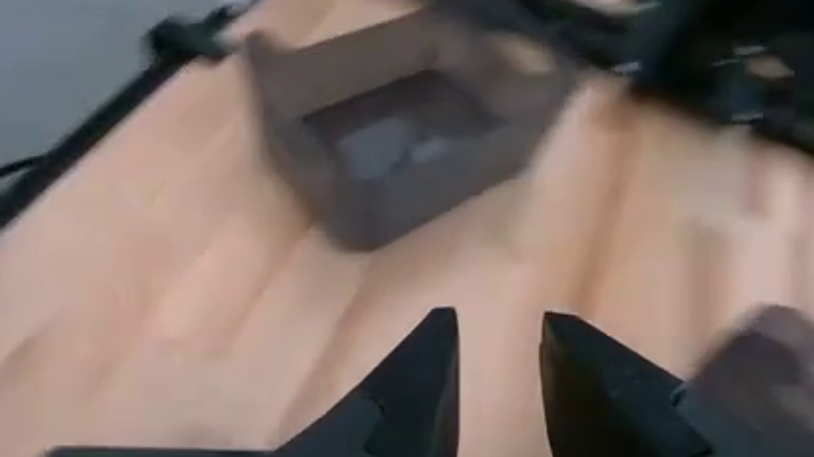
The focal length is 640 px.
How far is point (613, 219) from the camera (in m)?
0.452
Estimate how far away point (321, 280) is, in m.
0.375
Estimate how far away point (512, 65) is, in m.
0.463
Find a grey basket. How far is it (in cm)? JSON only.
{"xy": [405, 112], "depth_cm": 47.2}
